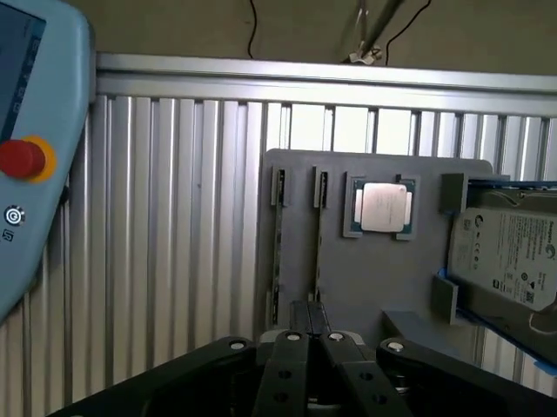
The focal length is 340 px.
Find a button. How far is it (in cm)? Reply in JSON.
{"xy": [22, 158], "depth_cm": 25.4}
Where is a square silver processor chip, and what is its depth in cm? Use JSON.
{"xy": [385, 210], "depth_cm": 29.8}
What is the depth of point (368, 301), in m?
0.318
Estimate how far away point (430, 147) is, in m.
0.315
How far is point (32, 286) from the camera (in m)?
0.324
